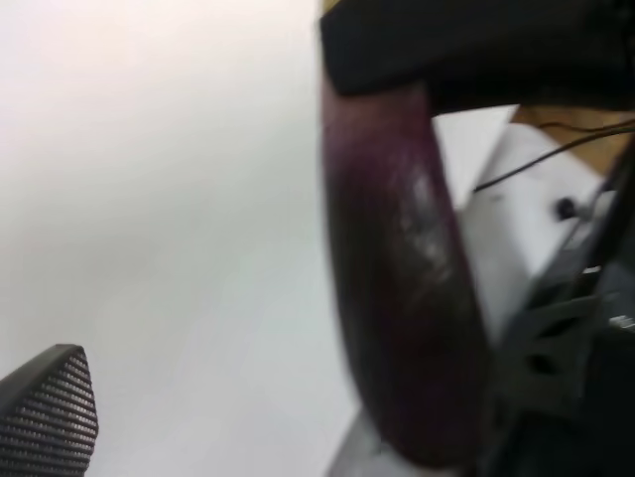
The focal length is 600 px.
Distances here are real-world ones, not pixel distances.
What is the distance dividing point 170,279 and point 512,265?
1.124 feet

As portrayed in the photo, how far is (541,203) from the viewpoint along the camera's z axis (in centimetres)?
58.3

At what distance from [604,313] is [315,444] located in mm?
198

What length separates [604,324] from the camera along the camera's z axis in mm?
375

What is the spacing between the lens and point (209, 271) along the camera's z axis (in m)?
0.362

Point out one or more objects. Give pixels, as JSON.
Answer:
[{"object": "eggplant", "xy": [402, 299]}]

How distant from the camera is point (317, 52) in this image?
388mm

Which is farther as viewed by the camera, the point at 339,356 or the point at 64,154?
the point at 339,356

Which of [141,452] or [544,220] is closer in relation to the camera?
[141,452]

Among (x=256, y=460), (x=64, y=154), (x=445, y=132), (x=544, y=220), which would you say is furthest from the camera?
(x=544, y=220)

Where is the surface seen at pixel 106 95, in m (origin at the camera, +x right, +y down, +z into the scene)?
(-0.120, -0.081, 0.342)

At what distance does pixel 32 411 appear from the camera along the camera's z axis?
3.84 inches

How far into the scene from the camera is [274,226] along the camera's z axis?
0.376 m

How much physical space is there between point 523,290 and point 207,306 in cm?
33.1

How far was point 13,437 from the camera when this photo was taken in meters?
0.092

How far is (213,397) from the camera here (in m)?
0.362

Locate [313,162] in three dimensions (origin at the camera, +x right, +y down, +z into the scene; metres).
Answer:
(-0.005, -0.049, 0.386)

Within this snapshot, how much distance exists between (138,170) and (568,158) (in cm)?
42.8
